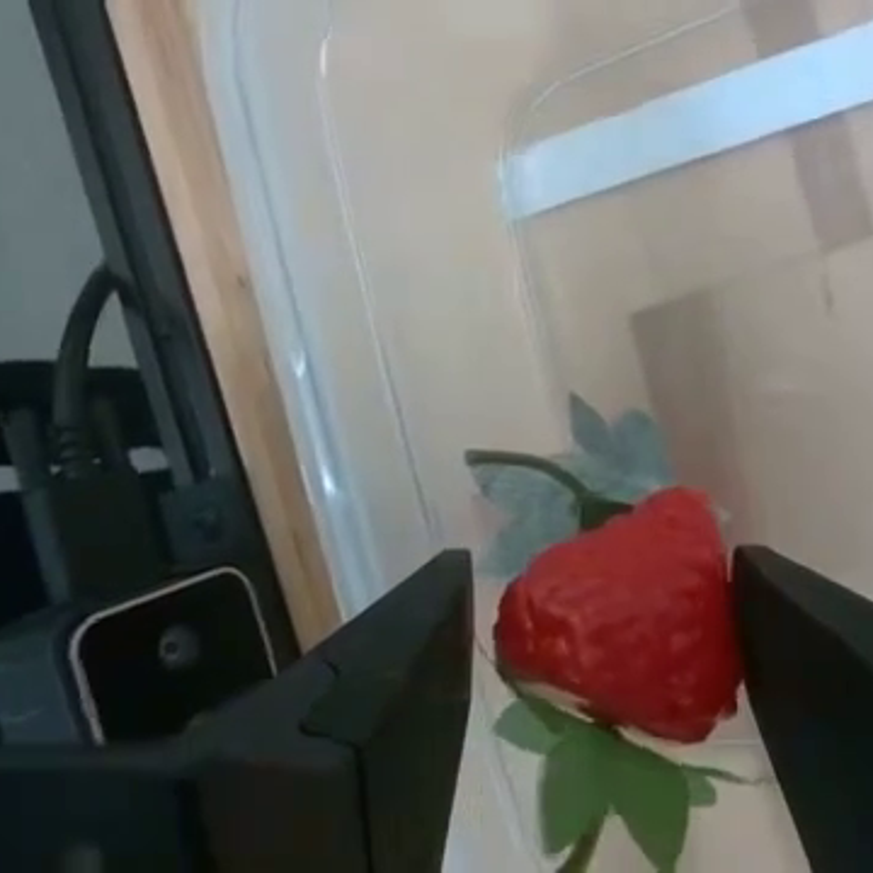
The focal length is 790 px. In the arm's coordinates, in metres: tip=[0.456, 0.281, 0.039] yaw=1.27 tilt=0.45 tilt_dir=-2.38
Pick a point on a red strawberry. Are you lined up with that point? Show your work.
Red strawberry: pixel (626, 617)
Where the gripper would land: (602, 575)
Error right in the image ~ 0.005 m
Error up in the image ~ -0.003 m
Image right, in the arm's axes = (cos(yaw), sin(yaw)) = (cos(1.27), sin(1.27)) = (0.296, 0.955)
Image up, in the arm's axes = (-sin(yaw), cos(yaw)) = (-0.955, 0.296)
Move = error right * image right + error up * image up = 0.005 * (0.296, 0.955) + (-0.003) * (-0.955, 0.296) = (0.004, 0.004) m
Target = tip + move = (0.456, 0.281) + (0.004, 0.004) = (0.460, 0.285) m
Distance to move = sqrt(0.004**2 + 0.004**2) = 0.006 m
Lined up (within 0.02 m)? 0.006 < 0.02, so yes
